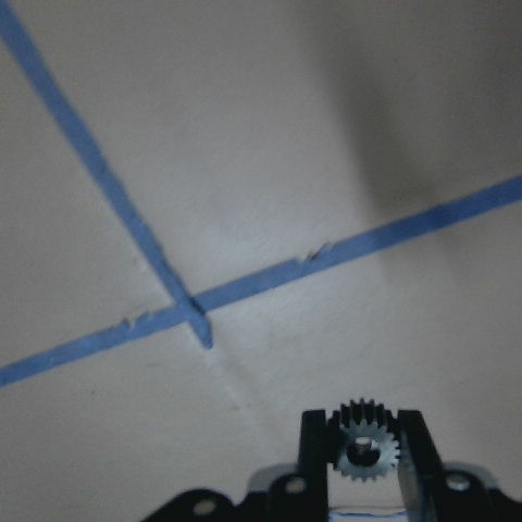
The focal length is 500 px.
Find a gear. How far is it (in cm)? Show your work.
Pixel: (369, 450)
Edge pixels: (361, 399), (369, 477)
Size in pixels = sqrt((369 - 361)^2 + (477 - 399)^2) = 78 px
Real size: about 2.1 cm
Distance = focal length * real size / size in pixels = 500 * 2.1 / 78 = 13.5 cm
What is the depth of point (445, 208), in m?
0.196
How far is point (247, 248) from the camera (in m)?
0.206
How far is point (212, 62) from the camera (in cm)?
17.6
